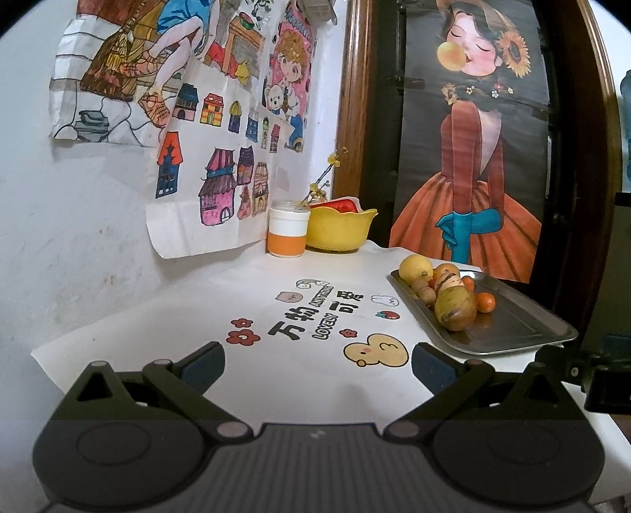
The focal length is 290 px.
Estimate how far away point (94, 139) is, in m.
0.190
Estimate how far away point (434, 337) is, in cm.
29.5
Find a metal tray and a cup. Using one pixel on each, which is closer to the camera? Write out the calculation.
Metal tray: at (518, 324), depth ≈ 32.4 cm
Cup: at (288, 216), depth ≈ 55.2 cm
Comparison: 32.4 < 55.2
Closer to the camera: metal tray
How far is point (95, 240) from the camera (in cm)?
22.1
